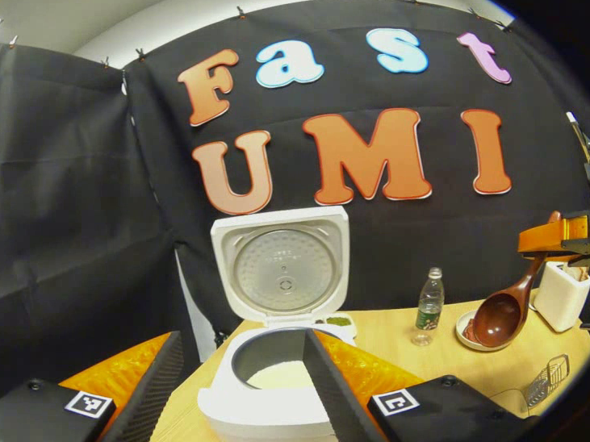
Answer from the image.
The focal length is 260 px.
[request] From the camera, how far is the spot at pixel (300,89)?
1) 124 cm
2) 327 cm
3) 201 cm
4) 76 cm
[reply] 4
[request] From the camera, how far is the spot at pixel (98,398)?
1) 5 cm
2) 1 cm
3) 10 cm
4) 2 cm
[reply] 1
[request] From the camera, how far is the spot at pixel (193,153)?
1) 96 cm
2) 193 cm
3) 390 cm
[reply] 1
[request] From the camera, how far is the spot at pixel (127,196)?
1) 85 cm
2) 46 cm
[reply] 1
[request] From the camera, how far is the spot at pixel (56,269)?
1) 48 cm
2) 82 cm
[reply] 1
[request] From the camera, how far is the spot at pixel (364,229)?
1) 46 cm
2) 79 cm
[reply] 2
